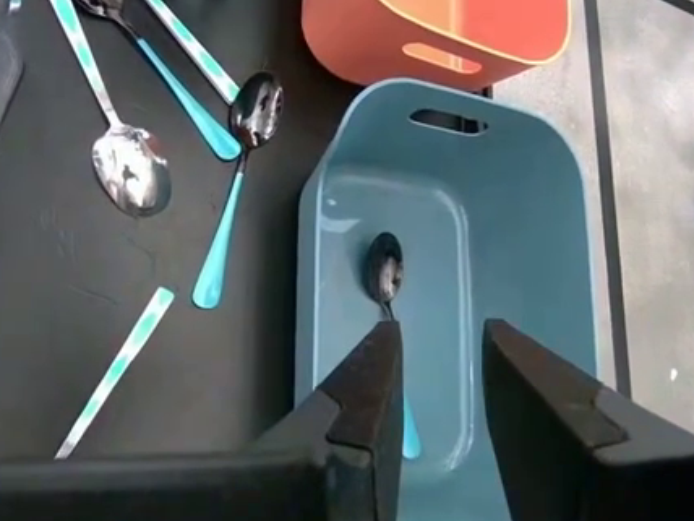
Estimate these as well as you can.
[INFO] distance camera to the large grey-blue bin located at (553, 215) (cm): 37.7
[INFO] distance between the large grey-blue bin located at (553, 215) and the dark bowl located at (383, 271) (cm): 13.2
[INFO] the dark bowl located at (383, 271) camera depth (cm): 39.4
